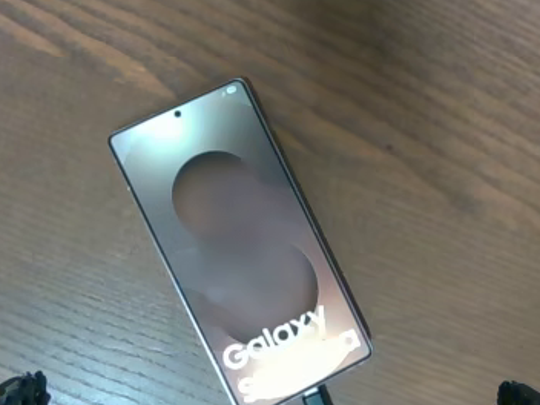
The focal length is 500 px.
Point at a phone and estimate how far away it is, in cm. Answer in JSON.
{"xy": [275, 316], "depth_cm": 25.9}
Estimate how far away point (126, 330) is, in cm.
25.7
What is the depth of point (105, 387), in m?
0.255
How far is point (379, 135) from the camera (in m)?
0.282
